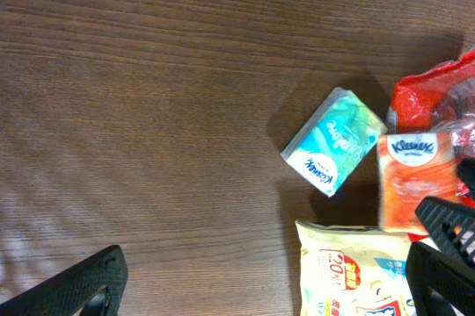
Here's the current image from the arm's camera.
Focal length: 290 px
Operator: Is the orange Kleenex pack at <417, 159> left or right of the gripper, and by how much in inches? No need to be exact. Format: JSON Positive means right.
Robot: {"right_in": 4}
Operator: Which of these is nearer to the robot's fingertips: the red snack bag at <446, 99> or the teal tissue pack at <325, 152>? Format: JSON
Robot: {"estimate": "teal tissue pack"}
Operator: Does the TCP fall short of the orange Kleenex pack at <417, 159> after 6 in along its heading? Format: JSON
Robot: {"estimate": false}
